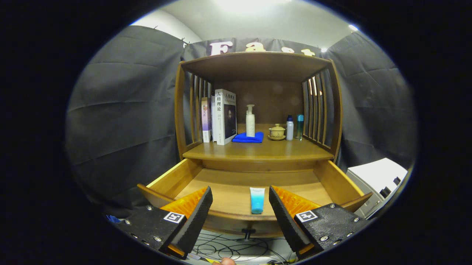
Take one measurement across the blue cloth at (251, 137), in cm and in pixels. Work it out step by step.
Actual size ≈ 13.5 cm
Edge pixels: (234, 137), (263, 137)
Size in the image = 263 - 234 = 29 px
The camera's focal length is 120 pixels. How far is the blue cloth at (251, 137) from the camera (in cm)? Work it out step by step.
Depth = focal length * actual size / size in the image = 120 * 13.5 / 29 = 55.9 cm
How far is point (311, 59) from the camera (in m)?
0.26
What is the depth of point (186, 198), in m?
0.11
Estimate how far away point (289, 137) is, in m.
0.55
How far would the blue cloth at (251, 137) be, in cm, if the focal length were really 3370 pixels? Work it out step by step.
Depth = focal length * actual size / size in the image = 3370 * 13.5 / 29 = 1568.8 cm
